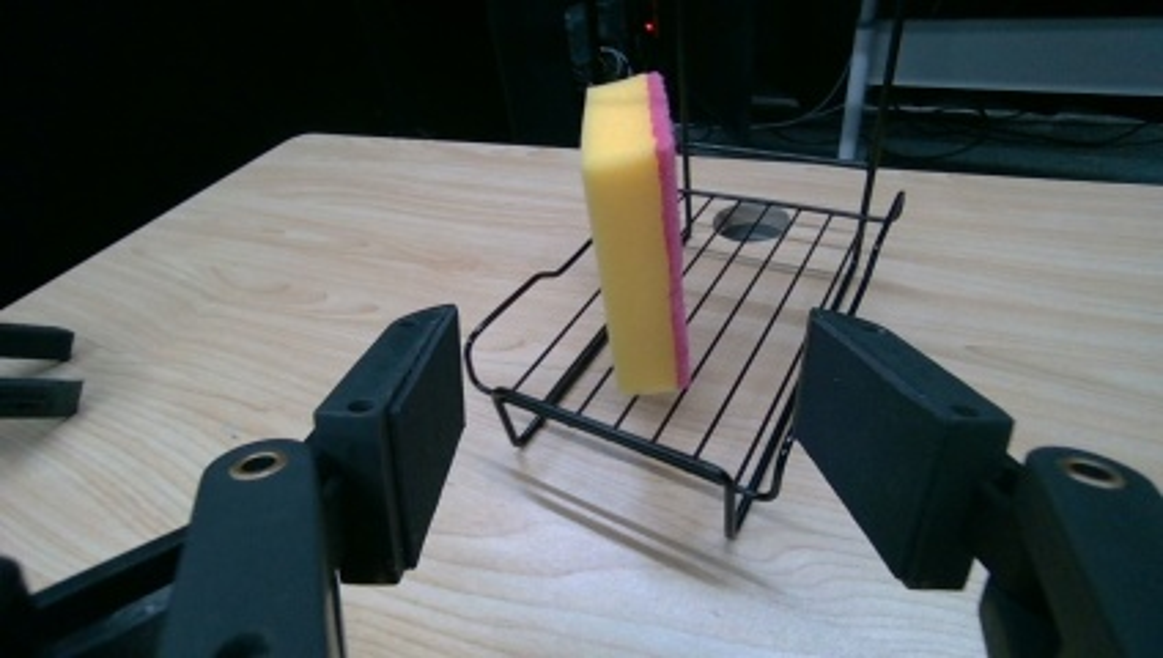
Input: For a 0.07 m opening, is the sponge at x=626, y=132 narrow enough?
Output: Yes
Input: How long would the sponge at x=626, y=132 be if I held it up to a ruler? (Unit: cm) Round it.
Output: 12 cm
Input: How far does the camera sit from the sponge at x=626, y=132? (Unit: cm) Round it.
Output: 19 cm
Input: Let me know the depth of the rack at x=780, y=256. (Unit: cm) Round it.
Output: 36 cm
